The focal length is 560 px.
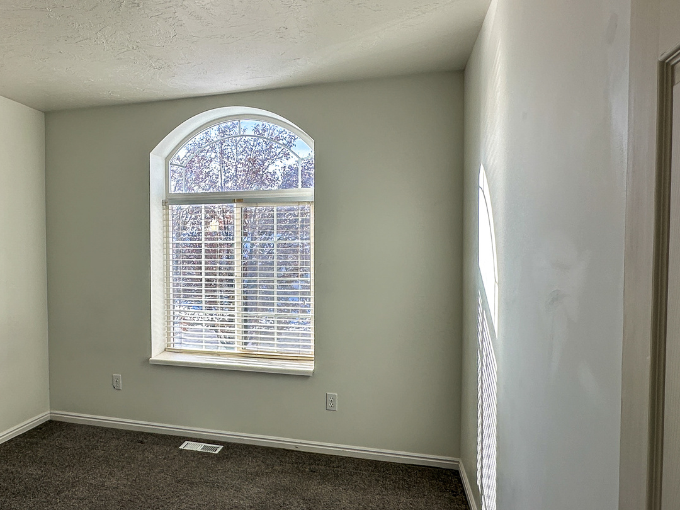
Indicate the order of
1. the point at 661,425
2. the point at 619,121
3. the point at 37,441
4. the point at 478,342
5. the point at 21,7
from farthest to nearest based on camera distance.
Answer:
the point at 37,441, the point at 478,342, the point at 21,7, the point at 619,121, the point at 661,425

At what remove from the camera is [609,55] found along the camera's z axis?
121 centimetres

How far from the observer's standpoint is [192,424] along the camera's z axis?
383cm

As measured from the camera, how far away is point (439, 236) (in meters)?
3.60

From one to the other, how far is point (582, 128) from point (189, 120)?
3020 mm

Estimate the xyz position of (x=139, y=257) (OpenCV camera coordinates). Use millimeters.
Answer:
(-1477, 17, 3862)

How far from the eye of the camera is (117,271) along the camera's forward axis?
3.87 meters

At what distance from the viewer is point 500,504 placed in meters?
2.26

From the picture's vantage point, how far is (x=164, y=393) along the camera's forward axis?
3850mm

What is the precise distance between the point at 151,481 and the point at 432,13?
9.32 feet

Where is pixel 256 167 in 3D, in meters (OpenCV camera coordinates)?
(-0.62, -0.62, 3.96)

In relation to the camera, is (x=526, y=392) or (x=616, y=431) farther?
(x=526, y=392)

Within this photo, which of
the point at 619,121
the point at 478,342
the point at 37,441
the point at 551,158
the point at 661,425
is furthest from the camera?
the point at 37,441

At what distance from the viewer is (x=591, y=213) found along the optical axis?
1.31 meters

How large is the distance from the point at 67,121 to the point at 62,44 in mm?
1447

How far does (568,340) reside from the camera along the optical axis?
1.46 meters

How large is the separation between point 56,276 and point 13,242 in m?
0.46

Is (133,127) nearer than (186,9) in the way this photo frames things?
No

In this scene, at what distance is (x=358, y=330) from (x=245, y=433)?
1.07 m

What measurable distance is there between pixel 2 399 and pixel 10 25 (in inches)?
97.6

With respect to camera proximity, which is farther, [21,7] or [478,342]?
[478,342]

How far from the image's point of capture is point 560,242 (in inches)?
60.3

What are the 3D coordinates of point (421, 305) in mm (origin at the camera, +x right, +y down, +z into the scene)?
(461, 317, 3628)
